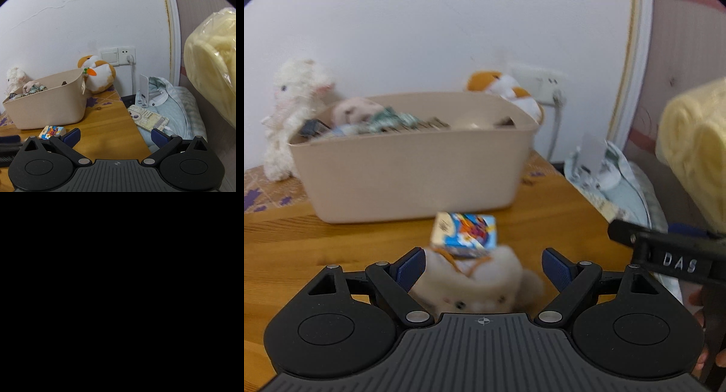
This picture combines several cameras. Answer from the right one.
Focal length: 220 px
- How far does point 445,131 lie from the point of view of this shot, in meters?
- Seen from the camera, point 445,131 lies at a depth of 0.196m.
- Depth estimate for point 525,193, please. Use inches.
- The distance from the camera to point 525,193 is 13.5in.
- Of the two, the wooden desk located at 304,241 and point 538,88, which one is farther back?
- Of the wooden desk located at 304,241 and point 538,88, the more distant from the viewpoint is point 538,88.
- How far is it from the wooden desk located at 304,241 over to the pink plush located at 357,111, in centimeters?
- From the wooden desk located at 304,241 to the pink plush located at 357,111 it is 19.0cm.
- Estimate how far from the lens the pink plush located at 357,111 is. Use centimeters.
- In this image, the depth of the pink plush located at 357,111 is roughly 26.5cm.
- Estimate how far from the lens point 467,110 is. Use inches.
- Point 467,110 lies at roughly 15.0in from the camera.
